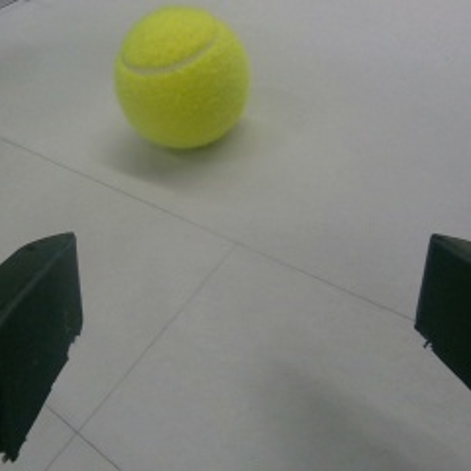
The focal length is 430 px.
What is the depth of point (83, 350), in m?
0.156
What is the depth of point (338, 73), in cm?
26.6
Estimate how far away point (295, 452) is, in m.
0.124
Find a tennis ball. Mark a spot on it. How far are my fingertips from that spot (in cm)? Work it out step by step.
Where the fingertips would meet: at (243, 260), depth ≈ 11.2 cm
Tennis ball: at (183, 73), depth ≈ 18.4 cm
Forward = object depth - fingertip depth = 18.4 - 11.2 = 7.2 cm
Right of the fingertips ≈ -2.0 cm
Down from the fingertips ≈ -7.6 cm
Distance = sqrt(forward^2 + right^2 + down^2) = sqrt(7.2^2 + (-2.0)^2 + (-7.6)^2) = 10.7 cm
